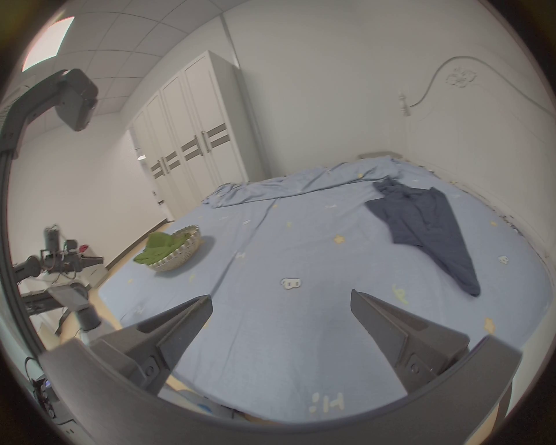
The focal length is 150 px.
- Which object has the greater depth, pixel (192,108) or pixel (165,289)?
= pixel (192,108)
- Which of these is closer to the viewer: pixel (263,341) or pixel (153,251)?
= pixel (263,341)
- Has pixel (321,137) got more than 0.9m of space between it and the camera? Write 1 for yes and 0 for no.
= 1
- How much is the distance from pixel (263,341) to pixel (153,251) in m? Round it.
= 0.5
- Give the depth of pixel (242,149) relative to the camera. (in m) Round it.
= 1.5
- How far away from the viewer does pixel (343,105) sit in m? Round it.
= 1.3
